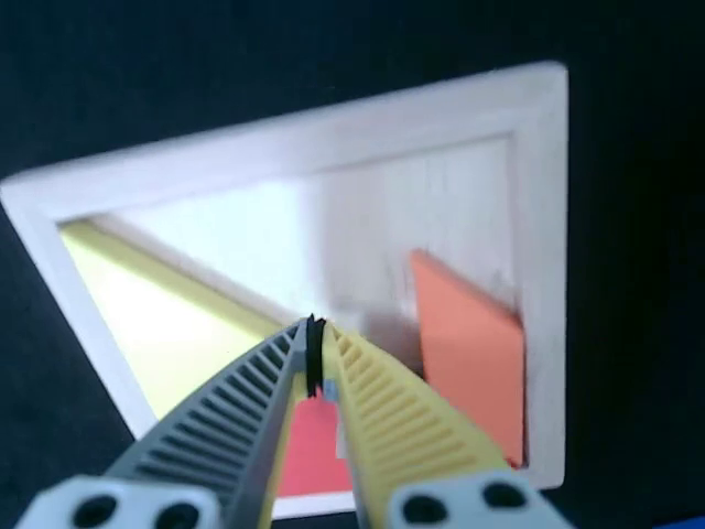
Operator: what's the real distance the square wooden tray located at (331,122) to the surface at (567,108)
Give it in cm. Round it. Return JSON.
Robot: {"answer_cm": 6}
Operator: please estimate depth for the square wooden tray located at (331,122)
Give it in cm. Round it. Return JSON.
Robot: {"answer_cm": 12}
Operator: Is it the surface at (409,421) or the surface at (166,172) that's closer to the camera? Return JSON.
Robot: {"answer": "surface at (409,421)"}
Operator: Estimate the distance between the camera and the surface at (468,101). Give it in cm. Round it. Return JSON.
Robot: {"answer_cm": 11}
Operator: Work out how far the surface at (567,108) is from the camera's viewpoint. Give it in cm. Round it. Return JSON.
Robot: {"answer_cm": 12}
